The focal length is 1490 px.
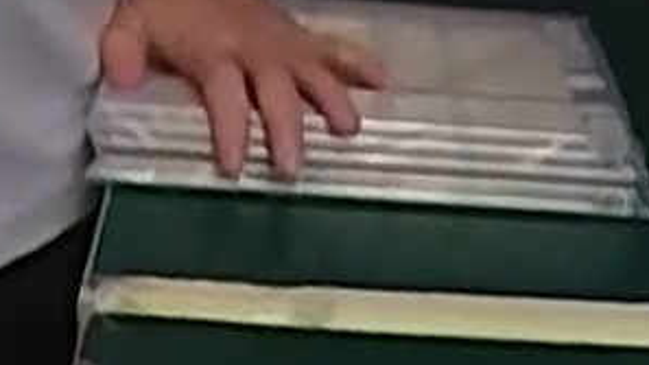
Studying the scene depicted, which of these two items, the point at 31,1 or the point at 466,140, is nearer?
the point at 31,1

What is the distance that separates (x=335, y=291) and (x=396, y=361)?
0.151 ft

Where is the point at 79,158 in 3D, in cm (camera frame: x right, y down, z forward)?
(-11.3, -1.1, 69.1)

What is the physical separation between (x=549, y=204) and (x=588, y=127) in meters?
0.063

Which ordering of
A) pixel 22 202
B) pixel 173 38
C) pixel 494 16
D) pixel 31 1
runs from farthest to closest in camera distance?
pixel 494 16, pixel 173 38, pixel 22 202, pixel 31 1

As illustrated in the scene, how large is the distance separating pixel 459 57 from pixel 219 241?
0.562 ft

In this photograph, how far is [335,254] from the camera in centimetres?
70.6

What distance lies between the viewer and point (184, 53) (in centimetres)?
74.5

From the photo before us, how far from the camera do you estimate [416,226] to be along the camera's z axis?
68.8 centimetres

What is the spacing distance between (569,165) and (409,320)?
0.132m

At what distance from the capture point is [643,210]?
27.16 inches

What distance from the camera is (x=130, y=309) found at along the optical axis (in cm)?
58.2

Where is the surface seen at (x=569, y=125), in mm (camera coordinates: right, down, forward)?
(122, -28, 740)

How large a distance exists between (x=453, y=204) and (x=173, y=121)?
13.5cm

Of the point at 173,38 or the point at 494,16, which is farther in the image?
the point at 494,16

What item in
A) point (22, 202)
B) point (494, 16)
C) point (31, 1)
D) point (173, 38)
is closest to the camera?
point (31, 1)

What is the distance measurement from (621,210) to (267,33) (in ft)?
0.647

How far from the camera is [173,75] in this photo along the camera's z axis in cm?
70.4

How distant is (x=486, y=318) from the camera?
0.600 m

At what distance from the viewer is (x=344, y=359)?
575 mm

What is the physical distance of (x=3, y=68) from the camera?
60.0cm

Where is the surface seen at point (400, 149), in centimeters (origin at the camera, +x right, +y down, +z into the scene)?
(3.6, -1.5, 69.3)

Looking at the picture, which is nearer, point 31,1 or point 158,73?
point 31,1
